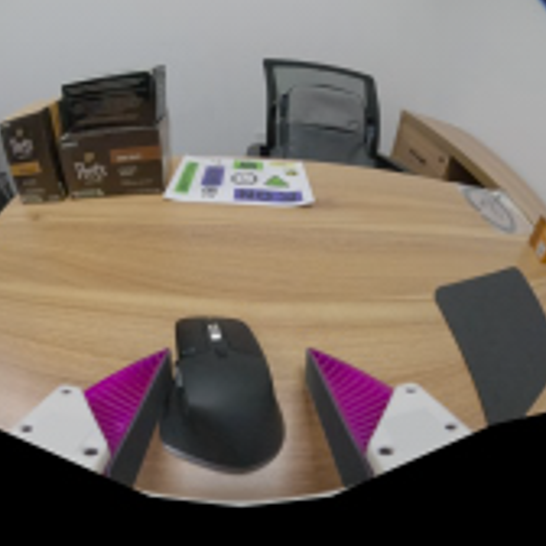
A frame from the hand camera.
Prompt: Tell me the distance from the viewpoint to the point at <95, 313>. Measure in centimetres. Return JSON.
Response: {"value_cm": 22}

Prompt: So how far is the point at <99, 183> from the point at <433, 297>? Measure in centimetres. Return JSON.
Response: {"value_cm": 44}

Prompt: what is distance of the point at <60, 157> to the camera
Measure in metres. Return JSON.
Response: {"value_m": 0.29}

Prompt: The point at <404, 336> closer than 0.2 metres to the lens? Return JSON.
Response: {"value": false}

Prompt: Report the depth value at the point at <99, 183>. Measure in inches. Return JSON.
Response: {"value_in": 13}

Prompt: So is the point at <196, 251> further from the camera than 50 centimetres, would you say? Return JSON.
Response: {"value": false}

